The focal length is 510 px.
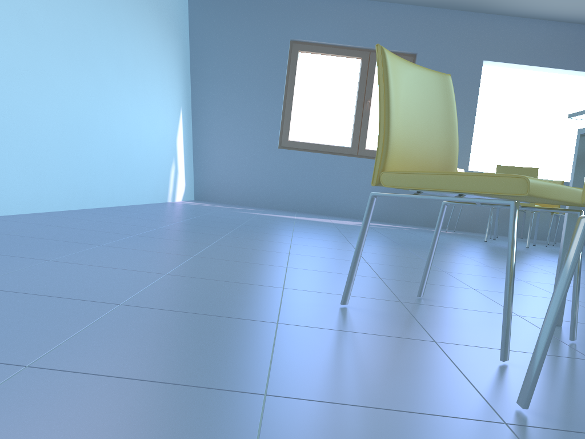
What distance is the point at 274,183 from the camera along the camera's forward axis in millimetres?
5946

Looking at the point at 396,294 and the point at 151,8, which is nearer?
the point at 396,294

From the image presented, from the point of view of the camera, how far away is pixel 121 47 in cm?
362

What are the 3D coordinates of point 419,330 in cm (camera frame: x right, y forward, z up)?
(30, 121, -26)

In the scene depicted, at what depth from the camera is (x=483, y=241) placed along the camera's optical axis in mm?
4588

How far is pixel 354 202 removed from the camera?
5.94 meters

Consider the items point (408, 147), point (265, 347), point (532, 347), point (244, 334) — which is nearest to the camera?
point (265, 347)

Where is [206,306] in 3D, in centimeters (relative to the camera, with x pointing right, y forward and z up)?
(-20, 120, -21)

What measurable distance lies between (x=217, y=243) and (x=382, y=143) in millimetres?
1238

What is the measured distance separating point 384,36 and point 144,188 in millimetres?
3316

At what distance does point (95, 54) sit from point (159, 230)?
135cm

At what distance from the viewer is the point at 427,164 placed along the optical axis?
143cm

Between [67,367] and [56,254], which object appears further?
[56,254]

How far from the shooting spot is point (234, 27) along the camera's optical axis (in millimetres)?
5834

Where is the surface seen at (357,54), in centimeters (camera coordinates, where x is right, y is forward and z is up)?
(76, 588, 191)

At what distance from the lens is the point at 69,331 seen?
0.92 m

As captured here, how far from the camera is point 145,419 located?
628mm

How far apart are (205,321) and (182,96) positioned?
4756 millimetres

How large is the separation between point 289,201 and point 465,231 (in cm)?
207

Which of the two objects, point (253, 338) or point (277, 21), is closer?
point (253, 338)

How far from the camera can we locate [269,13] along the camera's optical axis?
19.1ft

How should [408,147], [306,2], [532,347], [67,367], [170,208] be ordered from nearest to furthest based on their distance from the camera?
[67,367]
[532,347]
[408,147]
[170,208]
[306,2]

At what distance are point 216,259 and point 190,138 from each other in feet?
13.7
